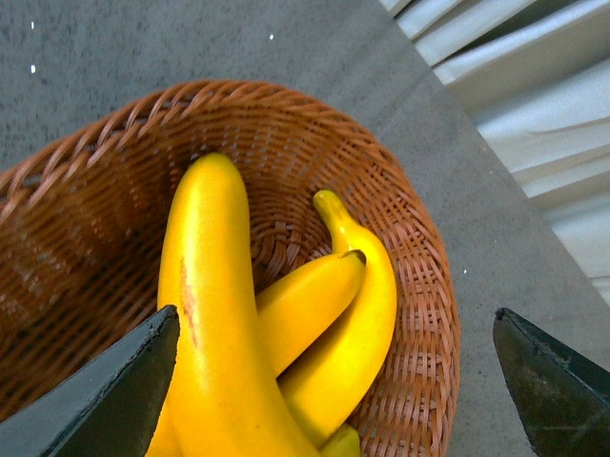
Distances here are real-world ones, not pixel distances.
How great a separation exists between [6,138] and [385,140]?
0.945ft

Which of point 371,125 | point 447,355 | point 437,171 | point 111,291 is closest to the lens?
point 111,291

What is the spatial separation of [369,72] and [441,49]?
121mm

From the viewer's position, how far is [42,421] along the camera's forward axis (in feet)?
0.198

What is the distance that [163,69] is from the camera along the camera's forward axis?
0.246 metres

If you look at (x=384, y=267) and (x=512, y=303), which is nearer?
(x=384, y=267)

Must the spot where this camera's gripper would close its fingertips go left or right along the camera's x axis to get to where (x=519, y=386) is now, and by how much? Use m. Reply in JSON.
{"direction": "right", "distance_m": 0.043}

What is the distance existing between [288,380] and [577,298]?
1.600 feet

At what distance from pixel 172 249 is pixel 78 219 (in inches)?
1.65

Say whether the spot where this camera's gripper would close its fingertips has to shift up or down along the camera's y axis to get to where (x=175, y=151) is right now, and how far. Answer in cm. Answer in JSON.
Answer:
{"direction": "up", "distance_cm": 6.2}

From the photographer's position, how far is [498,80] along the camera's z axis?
0.444m

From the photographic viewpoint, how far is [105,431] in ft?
0.225

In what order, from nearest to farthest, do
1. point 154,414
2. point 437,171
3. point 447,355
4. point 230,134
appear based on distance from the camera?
point 154,414
point 230,134
point 447,355
point 437,171

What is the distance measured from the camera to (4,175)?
0.127 m

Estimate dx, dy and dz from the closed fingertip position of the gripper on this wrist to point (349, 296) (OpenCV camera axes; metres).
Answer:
(0.016, 0.013, 0.108)

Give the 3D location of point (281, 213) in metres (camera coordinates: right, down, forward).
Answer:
(-0.015, -0.012, 0.248)

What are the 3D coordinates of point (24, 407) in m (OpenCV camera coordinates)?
(-0.111, 0.069, 0.149)

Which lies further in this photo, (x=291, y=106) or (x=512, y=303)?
(x=512, y=303)

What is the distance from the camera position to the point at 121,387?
72 mm

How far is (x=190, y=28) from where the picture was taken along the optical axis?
0.877 ft

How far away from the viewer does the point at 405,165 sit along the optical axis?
0.368 m

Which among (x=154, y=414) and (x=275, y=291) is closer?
(x=154, y=414)

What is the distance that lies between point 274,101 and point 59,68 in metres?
0.121

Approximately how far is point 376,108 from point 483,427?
306 millimetres

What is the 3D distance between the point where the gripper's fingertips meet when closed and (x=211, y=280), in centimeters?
6.2

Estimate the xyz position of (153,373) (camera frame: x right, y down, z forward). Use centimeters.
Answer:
(-3.4, 3.2, 8.4)

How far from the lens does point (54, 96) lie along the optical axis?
0.202 meters
